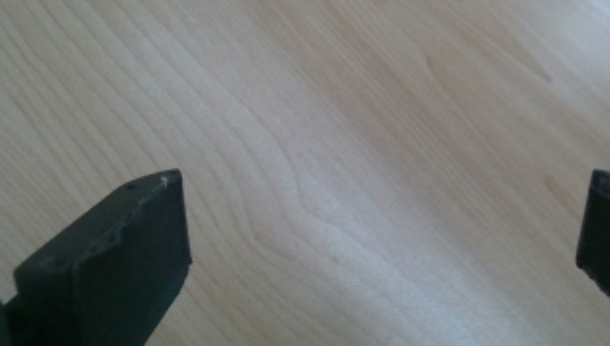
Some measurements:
**Who is nearer to the camera, the point at [319, 224] or the point at [603, 8]?**
point at [319, 224]

